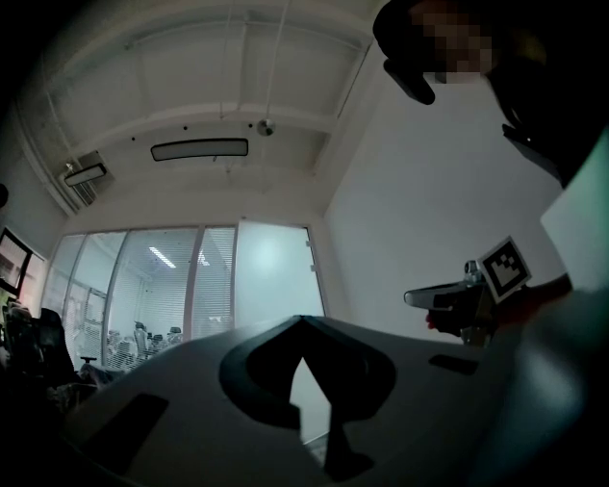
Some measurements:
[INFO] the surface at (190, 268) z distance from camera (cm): 132
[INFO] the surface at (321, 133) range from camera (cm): 213
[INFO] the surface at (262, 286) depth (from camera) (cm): 144
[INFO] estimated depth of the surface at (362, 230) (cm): 128
